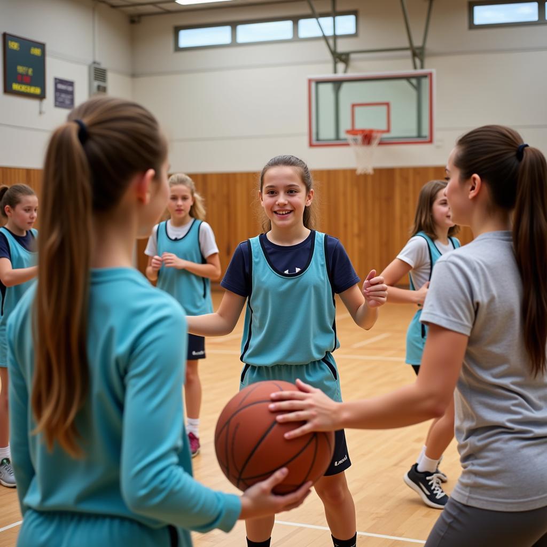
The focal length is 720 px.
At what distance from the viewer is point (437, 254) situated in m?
4.00

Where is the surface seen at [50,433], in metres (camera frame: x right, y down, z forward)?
(-0.39, 0.28, 1.26)

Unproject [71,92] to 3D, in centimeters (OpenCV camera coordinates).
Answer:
(-367, -328, 1301)

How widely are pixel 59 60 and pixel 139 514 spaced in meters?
12.7

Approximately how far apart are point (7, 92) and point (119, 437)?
1159 cm

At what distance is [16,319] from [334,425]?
2.41 feet

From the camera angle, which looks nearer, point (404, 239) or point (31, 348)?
point (31, 348)

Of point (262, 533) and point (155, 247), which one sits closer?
point (262, 533)

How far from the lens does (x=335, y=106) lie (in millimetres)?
12469

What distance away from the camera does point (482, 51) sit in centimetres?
1257

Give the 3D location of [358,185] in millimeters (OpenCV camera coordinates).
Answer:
(1618, -1679, 13609)

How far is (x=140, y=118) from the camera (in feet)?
4.44

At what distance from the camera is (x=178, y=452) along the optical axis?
1378mm

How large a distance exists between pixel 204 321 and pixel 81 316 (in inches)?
57.9

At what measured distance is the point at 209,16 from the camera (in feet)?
46.0

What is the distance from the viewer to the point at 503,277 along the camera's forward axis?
1.70 m

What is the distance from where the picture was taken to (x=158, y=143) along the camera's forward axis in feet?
4.55

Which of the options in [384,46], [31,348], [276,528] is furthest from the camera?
[384,46]

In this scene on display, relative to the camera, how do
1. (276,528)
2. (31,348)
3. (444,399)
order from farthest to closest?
(276,528) > (444,399) > (31,348)

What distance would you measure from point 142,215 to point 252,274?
4.67 feet

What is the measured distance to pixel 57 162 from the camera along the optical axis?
1273mm

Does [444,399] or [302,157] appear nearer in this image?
[444,399]

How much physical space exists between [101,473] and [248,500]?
0.29 meters
